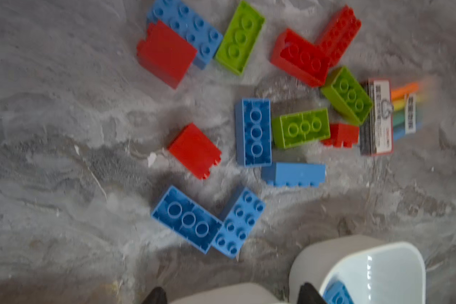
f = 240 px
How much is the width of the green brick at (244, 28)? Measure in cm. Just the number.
3.1
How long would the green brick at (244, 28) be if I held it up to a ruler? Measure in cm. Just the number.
6.5
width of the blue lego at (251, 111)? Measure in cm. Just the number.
3.8
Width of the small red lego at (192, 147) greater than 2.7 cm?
Yes
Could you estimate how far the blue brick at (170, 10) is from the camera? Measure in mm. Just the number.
214
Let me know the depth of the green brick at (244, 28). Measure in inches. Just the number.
9.8
